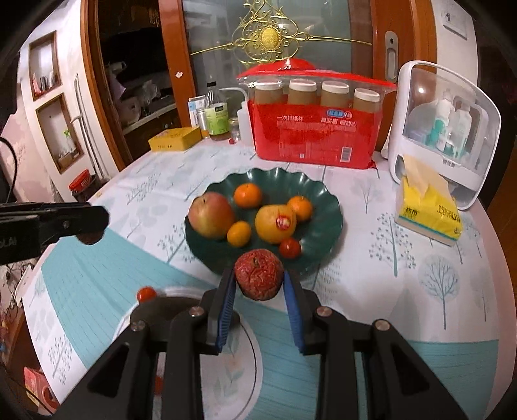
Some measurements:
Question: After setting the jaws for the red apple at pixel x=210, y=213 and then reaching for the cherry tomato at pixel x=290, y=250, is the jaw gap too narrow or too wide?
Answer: too wide

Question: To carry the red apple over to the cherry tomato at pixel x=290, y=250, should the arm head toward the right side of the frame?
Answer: yes

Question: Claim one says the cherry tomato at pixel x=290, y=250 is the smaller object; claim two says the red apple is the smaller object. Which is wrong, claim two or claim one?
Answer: claim two

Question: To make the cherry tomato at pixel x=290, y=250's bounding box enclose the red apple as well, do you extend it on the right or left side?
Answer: left

